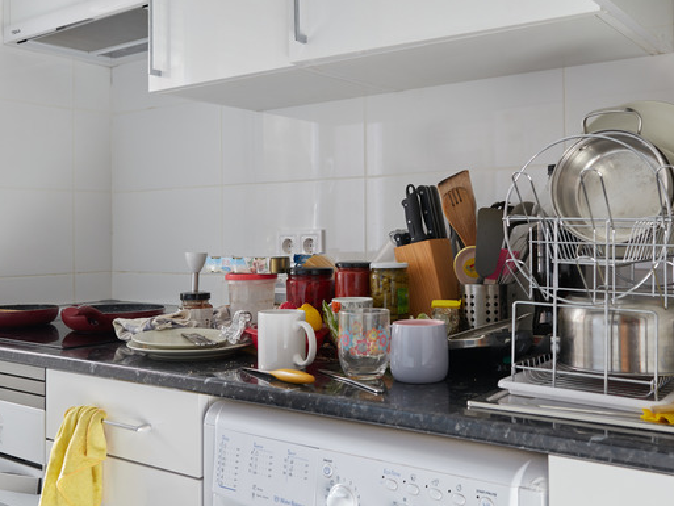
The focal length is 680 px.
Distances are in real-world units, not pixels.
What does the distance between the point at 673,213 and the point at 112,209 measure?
1.96 metres

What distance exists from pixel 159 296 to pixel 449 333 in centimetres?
127

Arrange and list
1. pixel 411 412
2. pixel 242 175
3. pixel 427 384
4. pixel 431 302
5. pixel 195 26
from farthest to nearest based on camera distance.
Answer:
pixel 242 175
pixel 195 26
pixel 431 302
pixel 427 384
pixel 411 412

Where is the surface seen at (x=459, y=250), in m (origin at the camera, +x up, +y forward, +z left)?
(0.01, 1.42, -0.26)

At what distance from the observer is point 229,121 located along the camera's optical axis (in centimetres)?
206

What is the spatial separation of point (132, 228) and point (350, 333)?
1447mm

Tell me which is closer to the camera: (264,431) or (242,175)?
(264,431)

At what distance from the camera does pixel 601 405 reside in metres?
0.86

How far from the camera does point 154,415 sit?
4.03 ft

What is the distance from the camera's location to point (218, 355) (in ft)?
4.40

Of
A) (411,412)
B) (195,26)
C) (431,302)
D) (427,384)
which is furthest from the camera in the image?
(195,26)

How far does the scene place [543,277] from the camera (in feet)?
3.97

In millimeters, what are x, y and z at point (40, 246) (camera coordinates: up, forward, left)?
(20, 2222, 934)

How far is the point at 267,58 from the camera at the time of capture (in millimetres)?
1479

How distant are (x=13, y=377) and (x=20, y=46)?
45.2 inches

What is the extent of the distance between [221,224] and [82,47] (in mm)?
721

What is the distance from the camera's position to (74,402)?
54.1 inches

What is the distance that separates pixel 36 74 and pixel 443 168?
139 centimetres

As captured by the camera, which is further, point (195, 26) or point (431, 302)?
point (195, 26)

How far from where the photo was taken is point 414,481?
2.89ft

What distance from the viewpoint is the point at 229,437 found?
1.10 m

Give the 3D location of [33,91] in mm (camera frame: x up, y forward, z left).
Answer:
(506, 2209, 946)

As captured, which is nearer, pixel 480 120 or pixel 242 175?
pixel 480 120
